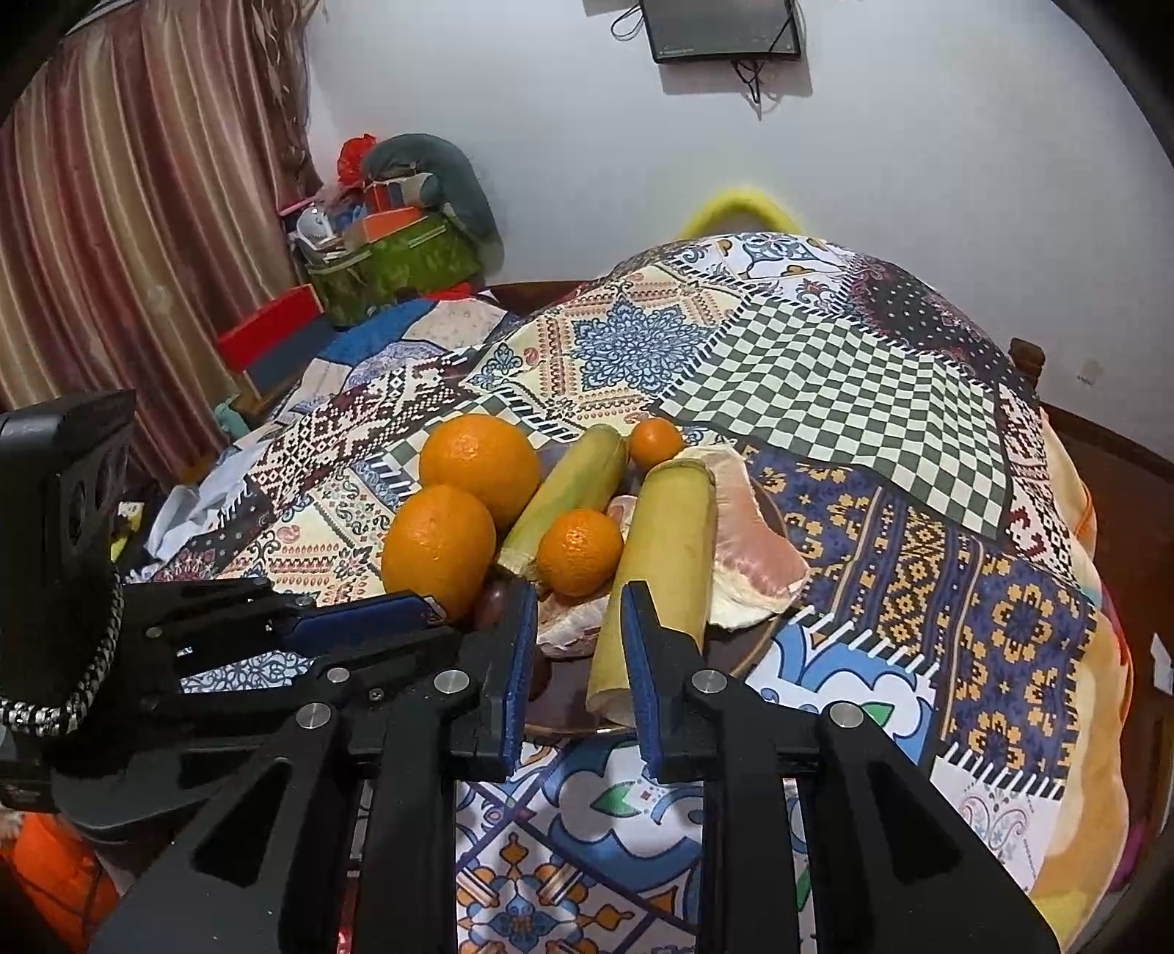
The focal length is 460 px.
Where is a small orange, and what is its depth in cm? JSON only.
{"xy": [577, 558], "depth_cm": 17.8}
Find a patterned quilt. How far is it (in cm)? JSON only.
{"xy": [910, 465], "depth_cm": 22.5}
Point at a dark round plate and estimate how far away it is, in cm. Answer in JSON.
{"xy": [560, 713], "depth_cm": 15.9}
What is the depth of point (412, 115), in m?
1.205
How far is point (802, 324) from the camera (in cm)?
36.1
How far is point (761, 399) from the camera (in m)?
0.307
